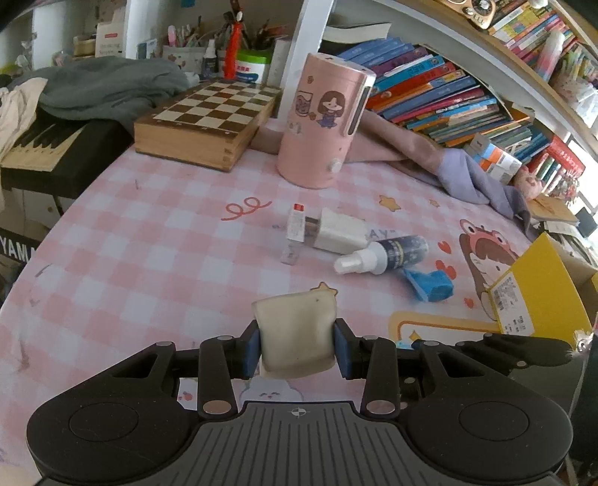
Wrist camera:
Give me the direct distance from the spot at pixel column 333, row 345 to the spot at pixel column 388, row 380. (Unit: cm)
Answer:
6.7 cm.
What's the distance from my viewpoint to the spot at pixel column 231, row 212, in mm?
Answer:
286 mm.
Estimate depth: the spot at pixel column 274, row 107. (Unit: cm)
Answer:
46.5 cm.
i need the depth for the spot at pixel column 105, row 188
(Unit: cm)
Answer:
26.1 cm.
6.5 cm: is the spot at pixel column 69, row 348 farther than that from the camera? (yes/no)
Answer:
Yes.
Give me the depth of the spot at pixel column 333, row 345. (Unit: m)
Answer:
0.138 m.
